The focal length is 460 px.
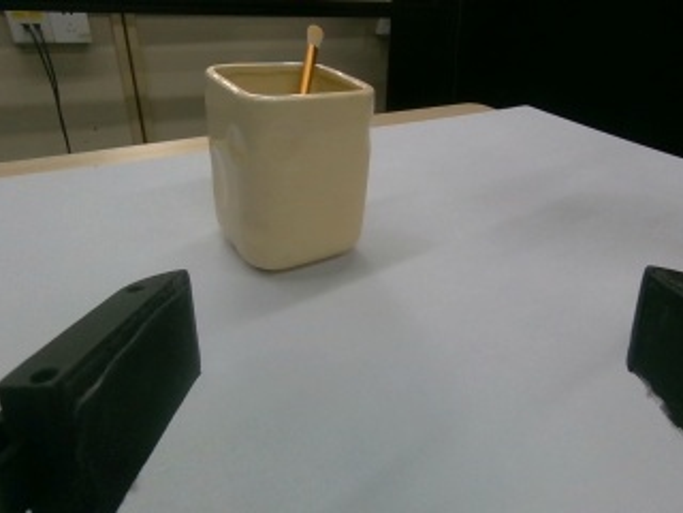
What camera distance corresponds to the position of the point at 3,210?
0.342 meters

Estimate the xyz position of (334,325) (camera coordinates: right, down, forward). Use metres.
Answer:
(-0.004, 0.039, 0.258)

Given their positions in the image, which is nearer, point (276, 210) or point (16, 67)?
point (276, 210)

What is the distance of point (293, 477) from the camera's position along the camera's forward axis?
182 mm

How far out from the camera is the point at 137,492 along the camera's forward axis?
17.5 cm

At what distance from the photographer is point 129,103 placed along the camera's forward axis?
1.387 m

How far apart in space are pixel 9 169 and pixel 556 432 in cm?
49.6

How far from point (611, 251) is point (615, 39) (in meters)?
0.982

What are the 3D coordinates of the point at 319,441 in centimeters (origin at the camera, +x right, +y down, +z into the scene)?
(-0.9, 7.8, 19.7)

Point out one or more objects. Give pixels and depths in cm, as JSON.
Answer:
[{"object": "thin wooden stick", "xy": [310, 58], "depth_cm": 30.4}, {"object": "cream square cup", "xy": [284, 161], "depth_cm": 25.0}]

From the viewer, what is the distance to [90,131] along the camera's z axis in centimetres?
135.8

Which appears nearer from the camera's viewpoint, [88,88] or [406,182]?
[406,182]

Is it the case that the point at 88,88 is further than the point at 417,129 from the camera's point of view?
Yes

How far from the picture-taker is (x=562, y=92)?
1.207 m

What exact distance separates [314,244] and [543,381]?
152 mm

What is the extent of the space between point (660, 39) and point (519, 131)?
27.08 inches

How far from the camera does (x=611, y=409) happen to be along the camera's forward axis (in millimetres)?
217

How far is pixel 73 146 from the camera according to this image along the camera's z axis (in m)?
1.350
